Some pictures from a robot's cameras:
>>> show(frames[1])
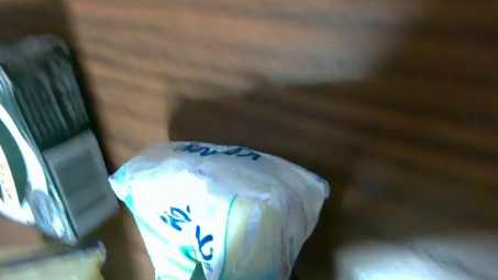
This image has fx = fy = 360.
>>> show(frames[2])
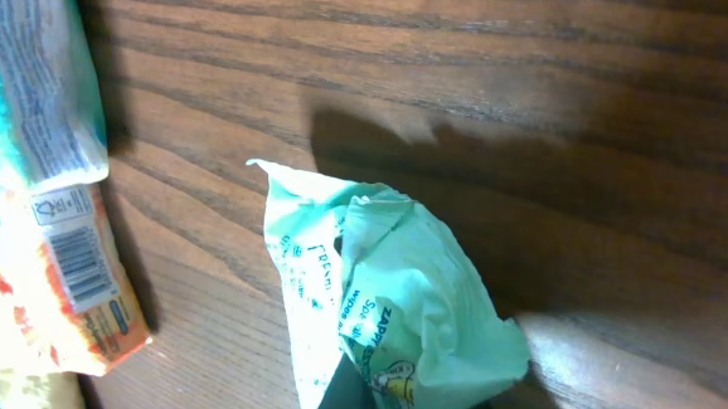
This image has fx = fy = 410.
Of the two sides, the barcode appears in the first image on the left.
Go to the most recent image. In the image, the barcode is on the left.
